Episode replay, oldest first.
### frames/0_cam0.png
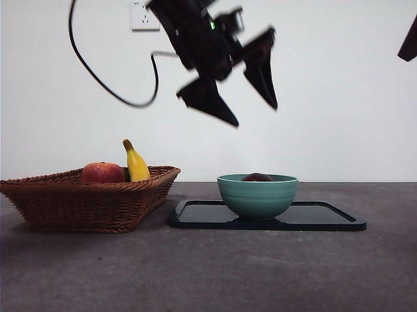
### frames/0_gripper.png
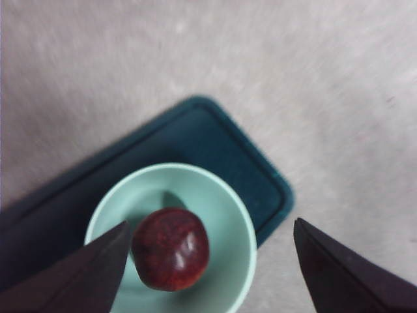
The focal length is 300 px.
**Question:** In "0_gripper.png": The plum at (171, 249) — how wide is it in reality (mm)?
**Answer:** ~56 mm

